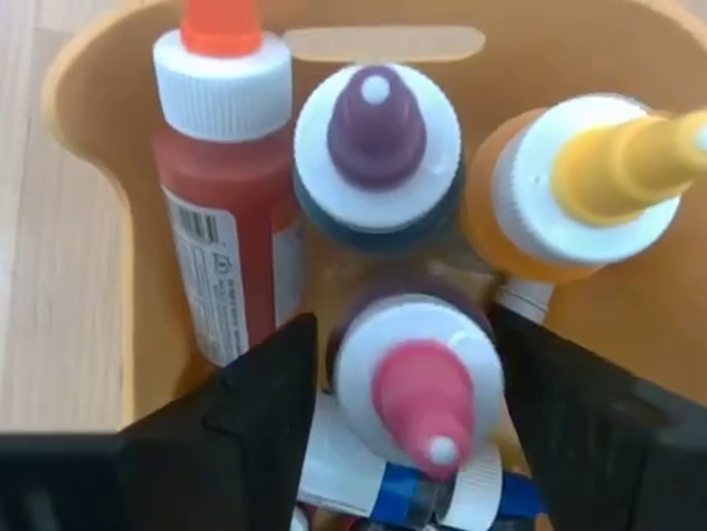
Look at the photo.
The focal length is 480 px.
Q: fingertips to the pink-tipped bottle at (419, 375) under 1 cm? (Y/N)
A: N.
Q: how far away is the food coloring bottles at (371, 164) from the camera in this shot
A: 7.5 cm.
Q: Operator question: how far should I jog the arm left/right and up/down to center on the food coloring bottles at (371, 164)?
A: Left by 0.8 cm and up by 4.4 cm.
